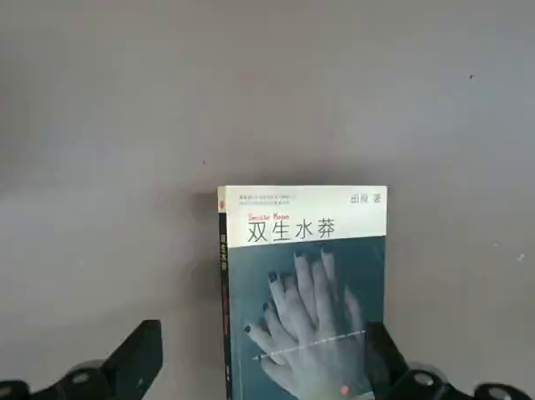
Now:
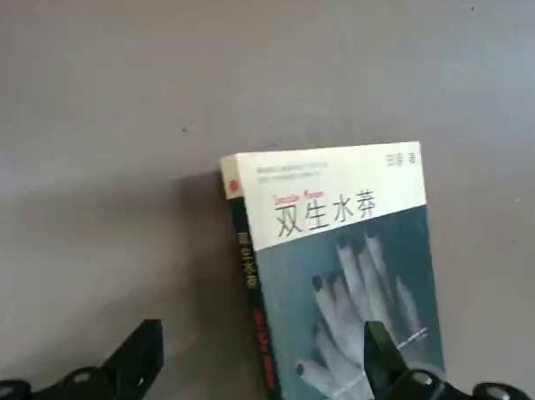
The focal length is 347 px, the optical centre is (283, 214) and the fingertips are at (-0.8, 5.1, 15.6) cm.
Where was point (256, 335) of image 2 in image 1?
[222, 301]
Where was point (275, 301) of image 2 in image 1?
[238, 282]
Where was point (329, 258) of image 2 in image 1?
[286, 262]
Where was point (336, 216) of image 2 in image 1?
[297, 234]
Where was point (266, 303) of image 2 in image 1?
[230, 281]
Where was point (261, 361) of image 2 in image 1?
[223, 317]
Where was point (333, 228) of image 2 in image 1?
[293, 242]
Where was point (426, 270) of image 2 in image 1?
[378, 286]
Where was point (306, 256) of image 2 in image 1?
[267, 257]
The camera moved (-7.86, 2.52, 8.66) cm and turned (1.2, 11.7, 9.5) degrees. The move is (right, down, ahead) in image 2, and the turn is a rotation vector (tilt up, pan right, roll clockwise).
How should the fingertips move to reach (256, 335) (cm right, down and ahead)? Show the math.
Same point in image 1: (222, 301)
Lens distortion: small
Without the rotation = (222, 301) rotated by (-1.2, -11.7, -9.5) degrees = (162, 329)
Disparity in x = 162 − 256 = -94 px
Pixels from centre = 162 − 283 = -121 px
Depth = (focal length × move right − pixels from centre × move ahead) / disparity = (347 × (-7.86) − (-121) × 8.66) / (-94) = (-2727.42 − (-1047.86)) / (-94) = -1679.56 / (-94) = 17.9 cm
Right of the camera = (x − centre x) × depth / focal length = (256 − 283) × 17.9 / 347 = -1.4 cm
Down from the camera = (y − centre y) × depth / focal length = (335 − 214) × 17.9 / 347 = 6.2 cm
Offset = (right, down, depth) − fingertips = (-1.4, 6.2, 17.9) − (-0.8, 5.1, 15.6) = (-0.6, 1.1, 2.3) cm
Between the fingers? no
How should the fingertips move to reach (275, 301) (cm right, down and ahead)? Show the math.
Same point in image 1: (238, 282)
Lens distortion: small
Without the rotation = (238, 282) rotated by (-1.2, -11.7, -9.5) degrees = (176, 306)
Disparity in x = 176 − 275 = -99 px
Pixels from centre = 176 − 283 = -107 px
Depth = (focal length × move right − pixels from centre × move ahead) / disparity = (347 × (-7.86) − (-107) × 8.66) / (-99) = (-2727.42 − (-926.62)) / (-99) = -1800.8 / (-99) = 18.2 cm
Right of the camera = (x − centre x) × depth / focal length = (275 − 283) × 18.2 / 347 = -0.4 cm
Down from the camera = (y − centre y) × depth / focal length = (301 − 214) × 18.2 / 347 = 4.6 cm
Offset = (right, down, depth) − fingertips = (-0.4, 4.6, 18.2) − (-0.8, 5.1, 15.6) = (0.4, -0.5, 2.6) cm
Between the fingers? no
